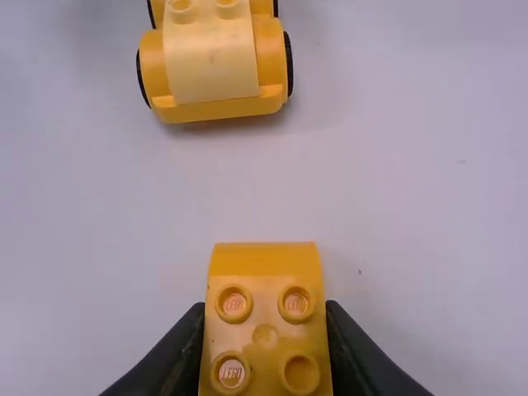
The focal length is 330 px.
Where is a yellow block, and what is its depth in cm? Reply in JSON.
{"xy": [265, 333], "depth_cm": 8.1}
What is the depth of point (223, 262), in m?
0.093
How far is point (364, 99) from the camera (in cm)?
14.8
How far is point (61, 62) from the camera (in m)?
0.171
